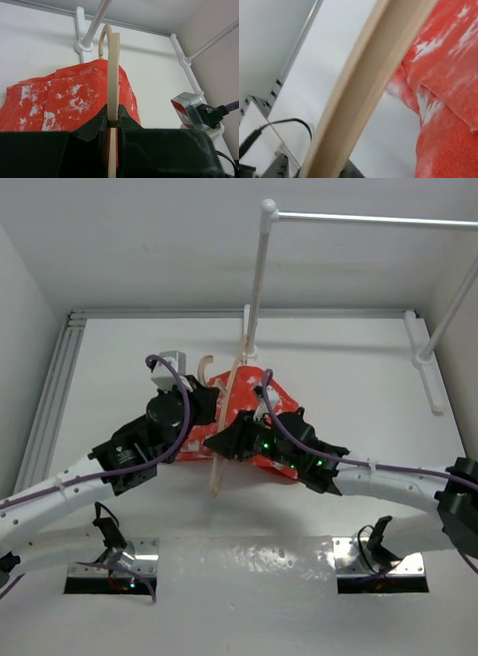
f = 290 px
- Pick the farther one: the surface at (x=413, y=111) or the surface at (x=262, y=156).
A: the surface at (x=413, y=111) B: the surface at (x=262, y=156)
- B
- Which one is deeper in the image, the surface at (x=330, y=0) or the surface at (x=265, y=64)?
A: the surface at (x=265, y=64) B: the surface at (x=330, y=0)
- A
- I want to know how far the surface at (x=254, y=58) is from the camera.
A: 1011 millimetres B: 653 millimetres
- B
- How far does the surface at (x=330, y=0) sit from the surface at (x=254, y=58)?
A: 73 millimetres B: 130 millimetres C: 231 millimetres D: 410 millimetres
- C
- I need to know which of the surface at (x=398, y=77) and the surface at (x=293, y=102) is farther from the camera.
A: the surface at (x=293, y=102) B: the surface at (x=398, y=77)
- A
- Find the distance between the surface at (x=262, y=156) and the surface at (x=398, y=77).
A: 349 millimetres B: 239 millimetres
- A
